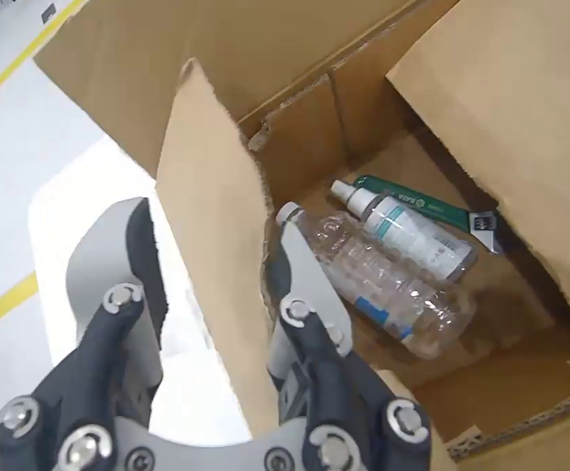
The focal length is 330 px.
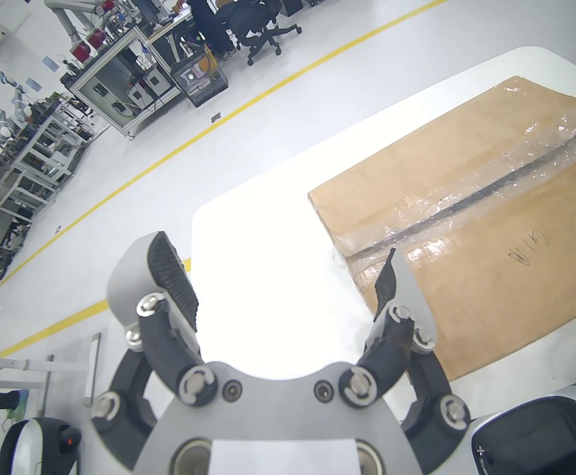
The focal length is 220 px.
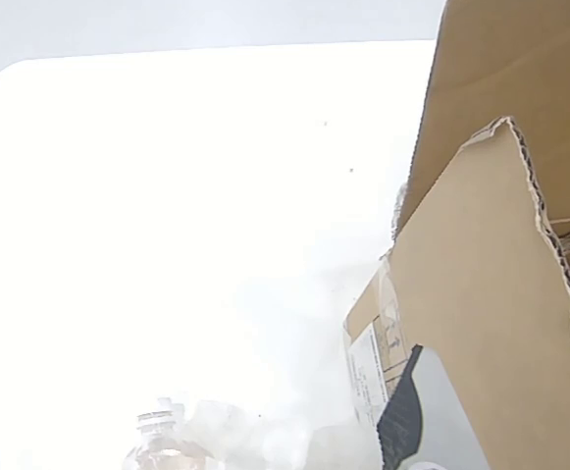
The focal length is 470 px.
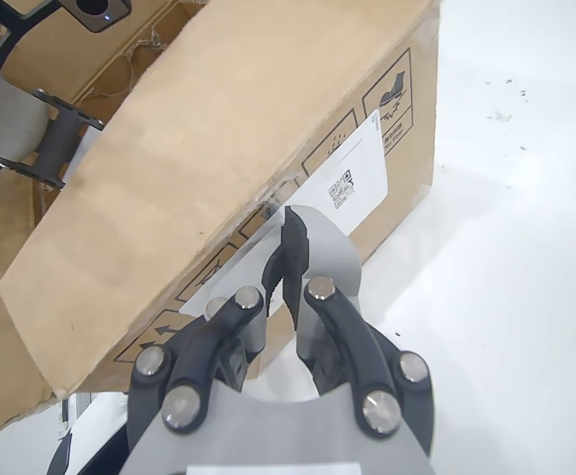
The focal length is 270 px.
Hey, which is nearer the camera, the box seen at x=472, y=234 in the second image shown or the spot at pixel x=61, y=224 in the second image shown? Closer: the box seen at x=472, y=234 in the second image shown
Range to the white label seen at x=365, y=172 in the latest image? Maybe 5.7 in.
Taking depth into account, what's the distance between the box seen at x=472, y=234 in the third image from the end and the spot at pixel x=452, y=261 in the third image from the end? Looks like 1.3 in.
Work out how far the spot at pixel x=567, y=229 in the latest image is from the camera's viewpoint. Its depth is about 7.0 in.
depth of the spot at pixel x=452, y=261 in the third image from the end Approximately 7.5 in.
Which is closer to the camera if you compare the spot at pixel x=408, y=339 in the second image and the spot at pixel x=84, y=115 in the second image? Going with the spot at pixel x=408, y=339 in the second image.
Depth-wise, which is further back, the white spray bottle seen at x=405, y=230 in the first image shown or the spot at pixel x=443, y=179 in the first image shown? the spot at pixel x=443, y=179 in the first image shown
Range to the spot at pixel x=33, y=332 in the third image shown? Its depth is about 15.3 in.
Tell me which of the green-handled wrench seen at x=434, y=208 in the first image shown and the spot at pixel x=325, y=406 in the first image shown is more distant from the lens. The green-handled wrench seen at x=434, y=208 in the first image shown is the farther one.
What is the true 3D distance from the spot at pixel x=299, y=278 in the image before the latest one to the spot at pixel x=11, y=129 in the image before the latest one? About 13.5 in.
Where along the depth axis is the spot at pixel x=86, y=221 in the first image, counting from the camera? It's 18.5 in away.
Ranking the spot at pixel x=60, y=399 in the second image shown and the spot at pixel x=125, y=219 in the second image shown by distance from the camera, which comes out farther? the spot at pixel x=125, y=219 in the second image shown
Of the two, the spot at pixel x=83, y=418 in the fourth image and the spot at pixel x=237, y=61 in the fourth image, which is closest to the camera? The spot at pixel x=237, y=61 in the fourth image.
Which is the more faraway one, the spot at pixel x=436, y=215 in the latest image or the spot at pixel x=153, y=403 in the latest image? The spot at pixel x=436, y=215 in the latest image is the more distant one.
